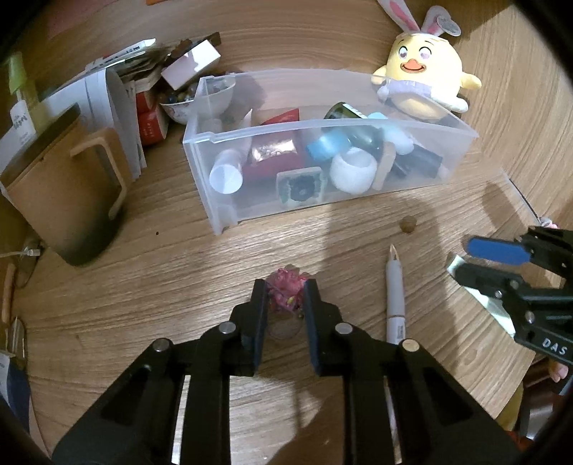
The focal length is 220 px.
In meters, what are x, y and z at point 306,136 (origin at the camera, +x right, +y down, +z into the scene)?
(0.011, -0.053, 0.114)

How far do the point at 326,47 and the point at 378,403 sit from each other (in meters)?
0.44

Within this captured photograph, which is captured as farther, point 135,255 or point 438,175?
point 438,175

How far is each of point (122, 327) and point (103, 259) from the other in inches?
2.66

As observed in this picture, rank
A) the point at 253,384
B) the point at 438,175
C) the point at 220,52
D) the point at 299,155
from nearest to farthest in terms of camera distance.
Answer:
the point at 253,384, the point at 299,155, the point at 438,175, the point at 220,52

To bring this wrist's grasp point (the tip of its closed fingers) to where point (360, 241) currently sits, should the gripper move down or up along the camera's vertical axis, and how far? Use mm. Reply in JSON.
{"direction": "up", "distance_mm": 28}

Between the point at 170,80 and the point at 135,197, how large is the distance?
0.15 metres

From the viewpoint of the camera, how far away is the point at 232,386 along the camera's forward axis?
95 mm

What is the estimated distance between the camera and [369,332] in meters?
0.11

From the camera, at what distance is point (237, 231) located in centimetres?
15.8

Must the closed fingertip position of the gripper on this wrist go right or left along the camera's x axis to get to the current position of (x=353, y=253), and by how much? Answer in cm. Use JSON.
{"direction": "right", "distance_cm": 4.7}

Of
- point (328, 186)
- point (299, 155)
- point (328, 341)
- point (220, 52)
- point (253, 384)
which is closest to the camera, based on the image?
point (328, 341)

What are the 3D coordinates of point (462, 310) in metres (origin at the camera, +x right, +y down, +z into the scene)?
(0.130, 0.058, 0.116)

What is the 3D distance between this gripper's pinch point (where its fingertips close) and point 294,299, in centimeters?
1.1

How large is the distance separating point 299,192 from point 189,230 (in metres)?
0.09

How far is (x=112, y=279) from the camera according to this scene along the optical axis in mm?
128

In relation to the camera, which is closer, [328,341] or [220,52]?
[328,341]

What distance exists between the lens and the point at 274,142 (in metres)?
0.11

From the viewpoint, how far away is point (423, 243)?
0.15m

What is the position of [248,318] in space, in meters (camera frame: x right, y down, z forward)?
(-0.016, 0.037, 0.087)

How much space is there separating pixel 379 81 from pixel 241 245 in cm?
28.4

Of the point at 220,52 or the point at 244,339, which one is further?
the point at 220,52

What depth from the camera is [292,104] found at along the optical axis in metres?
0.24

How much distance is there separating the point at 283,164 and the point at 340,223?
0.215 feet

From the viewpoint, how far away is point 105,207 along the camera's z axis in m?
0.13

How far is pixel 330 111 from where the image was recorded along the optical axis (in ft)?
0.61

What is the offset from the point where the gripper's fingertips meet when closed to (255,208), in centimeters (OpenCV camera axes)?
(-2.2, -5.1, 2.3)
